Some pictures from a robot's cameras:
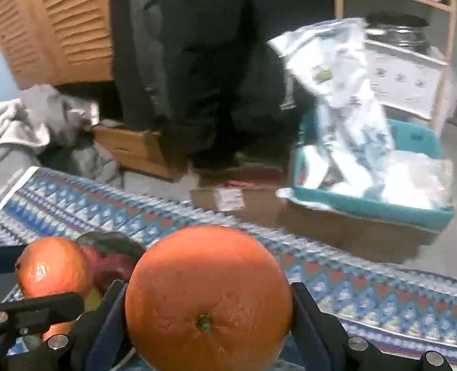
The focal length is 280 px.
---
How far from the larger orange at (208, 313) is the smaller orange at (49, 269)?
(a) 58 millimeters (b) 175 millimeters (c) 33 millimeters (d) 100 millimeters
d
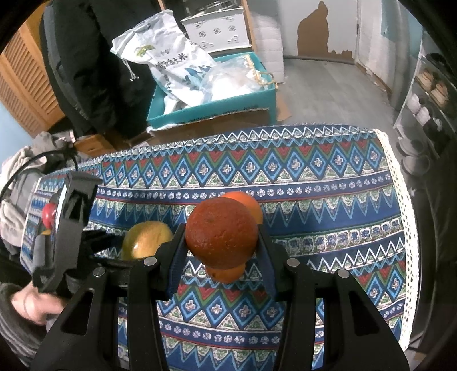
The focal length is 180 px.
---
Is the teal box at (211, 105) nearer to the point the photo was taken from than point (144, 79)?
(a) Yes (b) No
a
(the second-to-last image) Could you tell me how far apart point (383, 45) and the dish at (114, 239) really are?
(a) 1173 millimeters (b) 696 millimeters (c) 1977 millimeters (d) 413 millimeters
b
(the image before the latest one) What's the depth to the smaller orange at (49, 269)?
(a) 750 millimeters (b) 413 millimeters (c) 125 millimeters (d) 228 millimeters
c
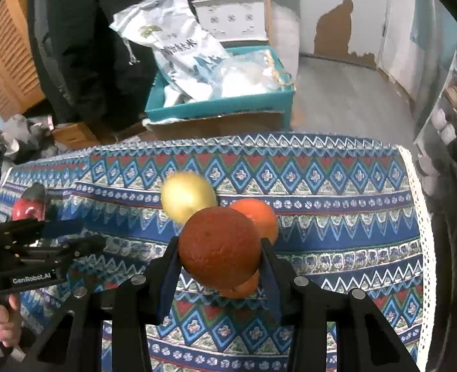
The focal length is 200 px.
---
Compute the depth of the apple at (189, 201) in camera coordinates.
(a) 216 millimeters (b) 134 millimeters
a
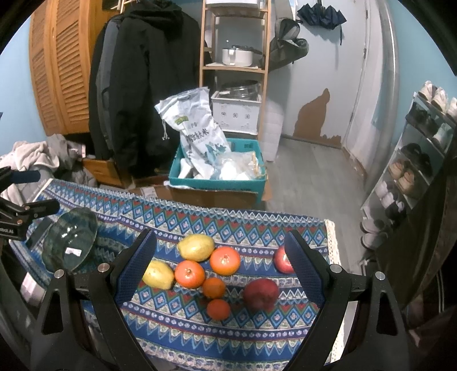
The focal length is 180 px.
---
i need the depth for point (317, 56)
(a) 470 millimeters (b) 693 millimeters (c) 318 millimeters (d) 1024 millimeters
d
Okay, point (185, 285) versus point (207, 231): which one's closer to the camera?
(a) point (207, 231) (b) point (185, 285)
b
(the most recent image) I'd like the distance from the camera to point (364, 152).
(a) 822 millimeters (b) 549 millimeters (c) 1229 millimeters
c
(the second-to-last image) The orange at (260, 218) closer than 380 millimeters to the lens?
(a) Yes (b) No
a
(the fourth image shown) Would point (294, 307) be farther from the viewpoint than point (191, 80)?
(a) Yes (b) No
b
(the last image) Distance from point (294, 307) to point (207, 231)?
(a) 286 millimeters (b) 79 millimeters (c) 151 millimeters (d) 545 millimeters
a
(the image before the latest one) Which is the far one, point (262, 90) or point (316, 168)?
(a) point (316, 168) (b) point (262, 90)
b
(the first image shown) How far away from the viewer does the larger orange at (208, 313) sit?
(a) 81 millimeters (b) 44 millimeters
a
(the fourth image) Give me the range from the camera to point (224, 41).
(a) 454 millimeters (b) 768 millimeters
b
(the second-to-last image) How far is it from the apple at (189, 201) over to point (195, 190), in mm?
14 millimeters
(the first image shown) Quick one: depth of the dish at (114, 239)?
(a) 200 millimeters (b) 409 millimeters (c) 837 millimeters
b
